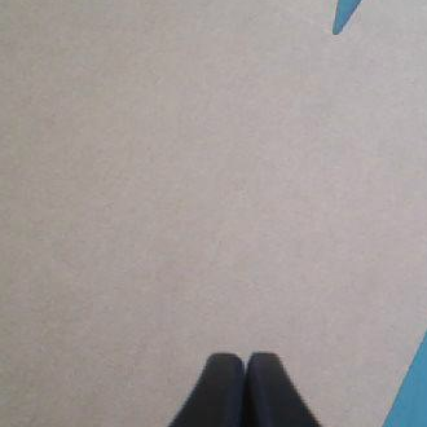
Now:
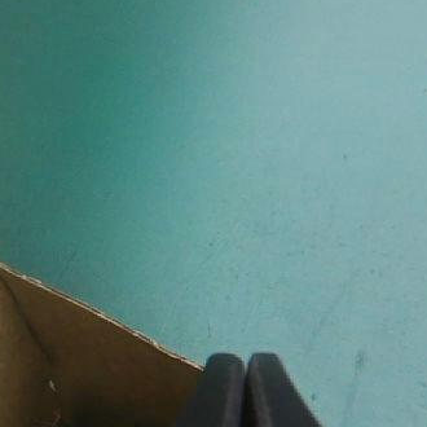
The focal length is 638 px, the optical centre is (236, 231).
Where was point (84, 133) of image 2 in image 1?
out of view
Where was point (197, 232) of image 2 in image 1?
out of view
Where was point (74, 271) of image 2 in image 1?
out of view
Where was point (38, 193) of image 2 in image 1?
out of view
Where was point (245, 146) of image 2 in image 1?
out of view
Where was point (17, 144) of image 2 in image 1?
out of view
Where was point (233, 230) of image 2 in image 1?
out of view
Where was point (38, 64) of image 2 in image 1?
out of view
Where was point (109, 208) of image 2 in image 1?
out of view
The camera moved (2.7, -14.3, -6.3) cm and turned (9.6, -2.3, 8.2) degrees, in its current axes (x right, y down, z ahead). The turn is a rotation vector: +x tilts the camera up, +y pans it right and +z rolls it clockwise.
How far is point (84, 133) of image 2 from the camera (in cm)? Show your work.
Match in image 1: out of view, so can't triangulate
Estimated depth ≈ 45.7 cm
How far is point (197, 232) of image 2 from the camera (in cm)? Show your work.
Match in image 1: out of view, so can't triangulate
Estimated depth ≈ 42.7 cm
